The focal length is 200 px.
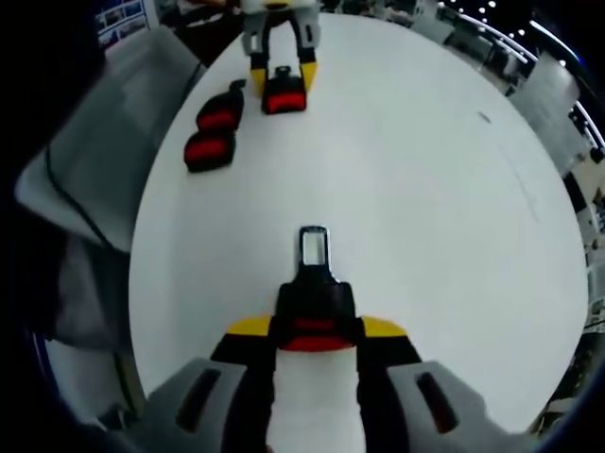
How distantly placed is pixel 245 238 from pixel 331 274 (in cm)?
7.4

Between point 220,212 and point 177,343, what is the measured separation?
0.410 ft

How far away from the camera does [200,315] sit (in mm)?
133

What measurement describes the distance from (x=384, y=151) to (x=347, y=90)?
13.5 centimetres

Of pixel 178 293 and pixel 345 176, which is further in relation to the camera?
pixel 345 176

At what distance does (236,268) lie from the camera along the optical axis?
0.148 meters

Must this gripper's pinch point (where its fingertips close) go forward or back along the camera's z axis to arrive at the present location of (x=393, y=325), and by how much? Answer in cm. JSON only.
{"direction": "back", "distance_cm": 3.8}

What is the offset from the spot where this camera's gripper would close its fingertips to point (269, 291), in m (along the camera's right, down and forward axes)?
(-0.033, -0.017, 0.016)

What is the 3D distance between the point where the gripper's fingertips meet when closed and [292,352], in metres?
0.031

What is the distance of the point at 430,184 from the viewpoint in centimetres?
17.7

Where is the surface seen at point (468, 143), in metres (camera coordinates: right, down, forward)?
(0.242, -0.133, 0.210)

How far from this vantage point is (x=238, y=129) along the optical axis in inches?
8.04

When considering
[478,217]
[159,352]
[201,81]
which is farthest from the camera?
[201,81]

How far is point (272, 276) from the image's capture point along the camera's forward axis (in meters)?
0.146

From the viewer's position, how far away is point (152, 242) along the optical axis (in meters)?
0.154

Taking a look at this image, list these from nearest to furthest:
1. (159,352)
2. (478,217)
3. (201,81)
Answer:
(159,352) < (478,217) < (201,81)

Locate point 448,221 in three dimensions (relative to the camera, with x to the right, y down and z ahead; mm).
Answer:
(137, -10, 163)

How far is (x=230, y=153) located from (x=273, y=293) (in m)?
0.133

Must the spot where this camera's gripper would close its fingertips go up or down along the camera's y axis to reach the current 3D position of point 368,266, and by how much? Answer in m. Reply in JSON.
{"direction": "up", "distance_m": 0.035}

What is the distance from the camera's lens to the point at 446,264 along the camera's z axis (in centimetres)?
14.8

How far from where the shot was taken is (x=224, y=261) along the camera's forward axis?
0.149 meters

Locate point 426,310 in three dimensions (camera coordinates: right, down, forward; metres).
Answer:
(0.096, 0.065, 0.135)

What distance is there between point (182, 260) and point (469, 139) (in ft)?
1.338

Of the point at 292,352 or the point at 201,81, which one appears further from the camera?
the point at 201,81

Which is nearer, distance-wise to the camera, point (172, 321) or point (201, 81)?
point (172, 321)

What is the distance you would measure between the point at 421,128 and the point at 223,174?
250 mm

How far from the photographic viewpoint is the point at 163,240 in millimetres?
155
